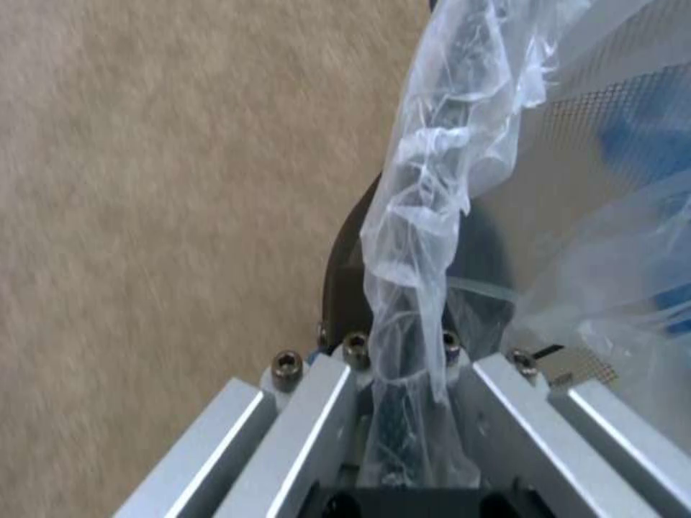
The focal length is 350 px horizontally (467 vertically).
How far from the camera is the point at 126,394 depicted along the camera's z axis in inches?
13.72

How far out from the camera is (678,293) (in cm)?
19.6

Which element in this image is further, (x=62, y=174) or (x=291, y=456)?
(x=62, y=174)

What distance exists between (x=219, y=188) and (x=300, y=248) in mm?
109

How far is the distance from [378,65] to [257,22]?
0.567 feet

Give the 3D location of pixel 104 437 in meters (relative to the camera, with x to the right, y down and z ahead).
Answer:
(-0.234, 0.128, 0.337)

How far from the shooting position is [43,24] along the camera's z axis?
42.0 cm

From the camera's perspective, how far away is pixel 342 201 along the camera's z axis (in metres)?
0.441

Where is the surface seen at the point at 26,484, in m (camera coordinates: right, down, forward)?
(-0.291, 0.153, 0.317)

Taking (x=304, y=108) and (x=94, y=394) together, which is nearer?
(x=94, y=394)

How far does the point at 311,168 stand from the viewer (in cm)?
44.3

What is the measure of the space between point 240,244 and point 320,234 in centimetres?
9.4

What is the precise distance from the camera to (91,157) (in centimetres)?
39.3

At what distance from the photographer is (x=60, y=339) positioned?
347 mm

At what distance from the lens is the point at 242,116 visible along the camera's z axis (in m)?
0.441

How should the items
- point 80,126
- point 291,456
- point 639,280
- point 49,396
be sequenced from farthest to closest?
point 80,126
point 49,396
point 639,280
point 291,456

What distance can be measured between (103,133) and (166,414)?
0.830 feet
